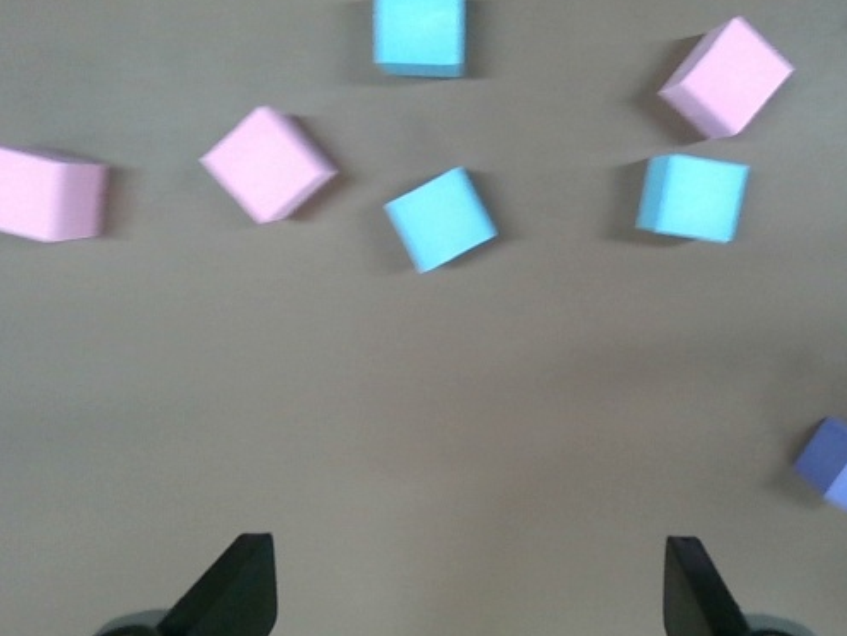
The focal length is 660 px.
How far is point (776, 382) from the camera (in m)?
0.612
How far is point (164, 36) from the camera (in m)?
0.524
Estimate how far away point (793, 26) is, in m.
0.549
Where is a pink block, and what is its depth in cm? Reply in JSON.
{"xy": [731, 72], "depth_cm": 49.6}
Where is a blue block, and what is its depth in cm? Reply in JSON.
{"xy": [415, 7], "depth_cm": 47.5}
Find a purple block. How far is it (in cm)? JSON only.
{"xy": [36, 195], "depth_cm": 48.8}
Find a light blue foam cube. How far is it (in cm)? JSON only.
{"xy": [694, 195], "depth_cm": 51.3}
